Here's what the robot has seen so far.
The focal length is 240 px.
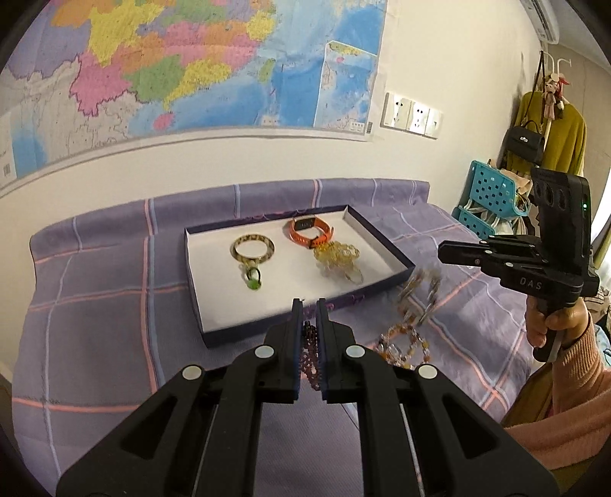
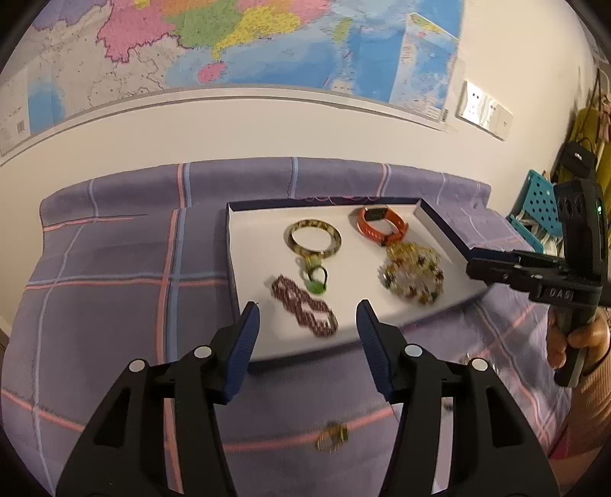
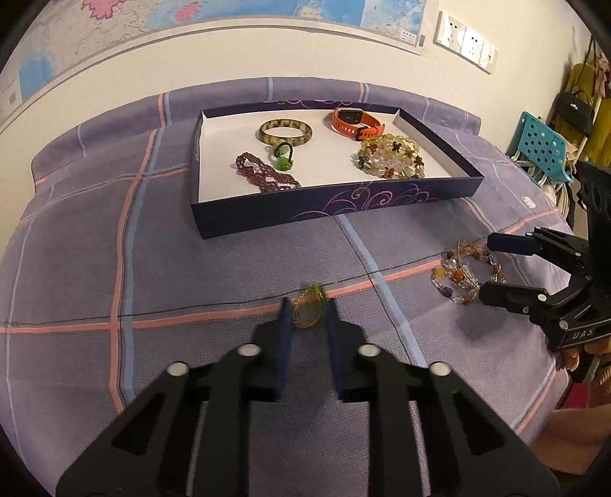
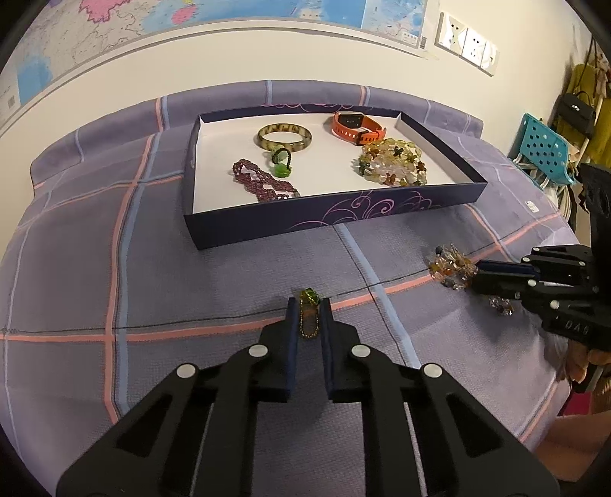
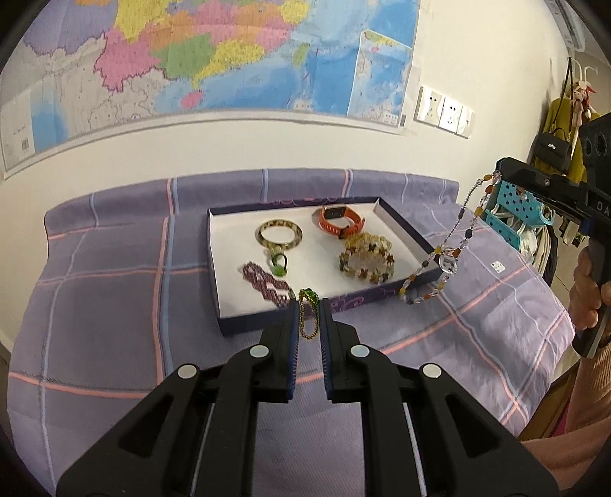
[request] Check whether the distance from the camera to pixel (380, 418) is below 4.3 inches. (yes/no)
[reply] yes
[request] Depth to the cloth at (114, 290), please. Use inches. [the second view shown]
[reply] 7 inches
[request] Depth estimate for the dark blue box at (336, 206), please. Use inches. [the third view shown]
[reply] 7 inches
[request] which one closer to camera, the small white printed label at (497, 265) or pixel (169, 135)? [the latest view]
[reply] pixel (169, 135)
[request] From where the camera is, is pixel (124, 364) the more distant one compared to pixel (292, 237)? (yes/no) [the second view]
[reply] no
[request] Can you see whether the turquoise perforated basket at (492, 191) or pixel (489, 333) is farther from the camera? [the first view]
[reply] the turquoise perforated basket at (492, 191)
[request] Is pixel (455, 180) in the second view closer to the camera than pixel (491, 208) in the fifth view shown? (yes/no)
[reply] yes
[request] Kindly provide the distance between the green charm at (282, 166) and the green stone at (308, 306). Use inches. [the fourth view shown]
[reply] 5 inches
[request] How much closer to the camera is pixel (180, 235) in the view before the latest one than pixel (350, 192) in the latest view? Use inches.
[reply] 13 inches
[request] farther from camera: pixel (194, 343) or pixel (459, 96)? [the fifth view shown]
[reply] pixel (459, 96)
